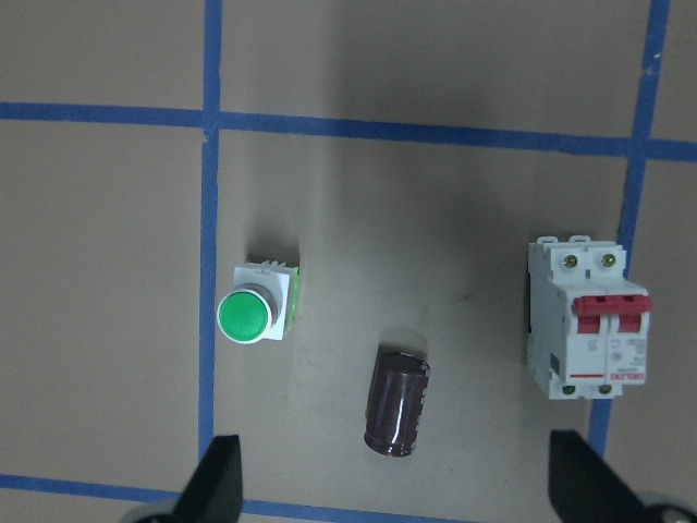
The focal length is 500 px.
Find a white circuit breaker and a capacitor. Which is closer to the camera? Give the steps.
White circuit breaker: at (589, 315), depth ~ 21.9 cm
Capacitor: at (400, 375), depth ~ 27.4 cm
Depths: 21.9 < 27.4
Closer to the camera: white circuit breaker
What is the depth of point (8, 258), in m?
0.306
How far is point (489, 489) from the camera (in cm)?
30.7
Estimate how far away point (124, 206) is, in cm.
29.6
